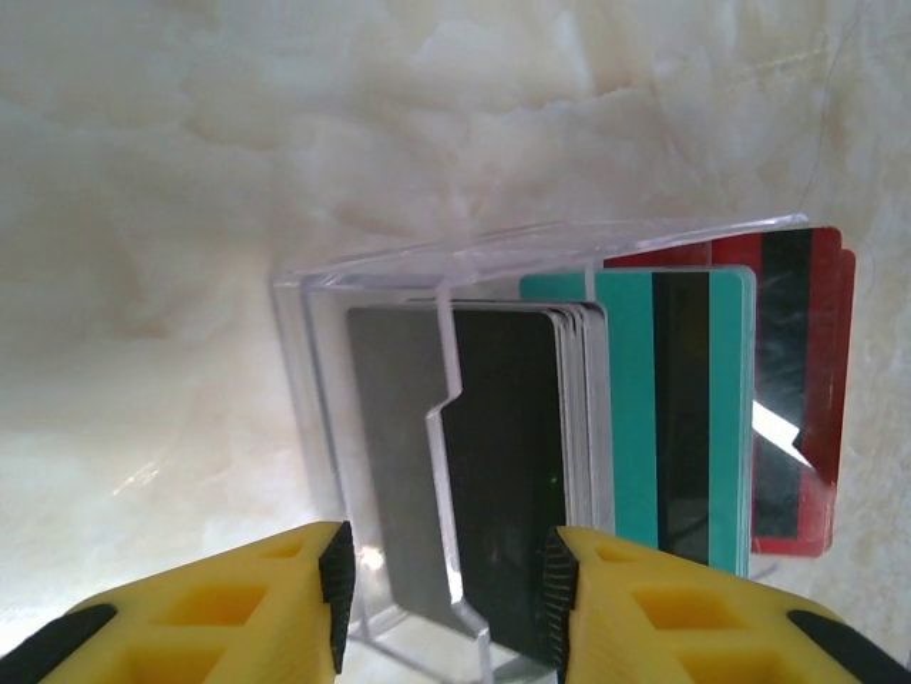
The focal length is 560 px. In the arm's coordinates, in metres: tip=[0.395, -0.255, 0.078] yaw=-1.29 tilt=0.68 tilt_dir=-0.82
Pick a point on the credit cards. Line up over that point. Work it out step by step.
Credit cards: pixel (669, 413)
Spot straight below the gripper: (308, 448)
Error right in the picture ≈ 0.068 m
Error up in the picture ≈ 0.012 m
Picture right, in the arm's axes = (cos(yaw), sin(yaw)) = (cos(-1.29), sin(-1.29)) = (0.277, -0.961)
Picture up, in the arm's axes = (-sin(yaw), cos(yaw)) = (0.961, 0.277)
Move = error right × picture right + error up × picture up = 0.068 × (0.277, -0.961) + 0.012 × (0.961, 0.277) = (0.030, -0.062) m
New position = tip + move = (0.395, -0.255) + (0.030, -0.062) = (0.425, -0.317) m
Length of the move = √(0.030² + (-0.062)²) = 0.069 m
Lined up before moving (within 0.02 m)? 0.069 ≥ 0.02, so no
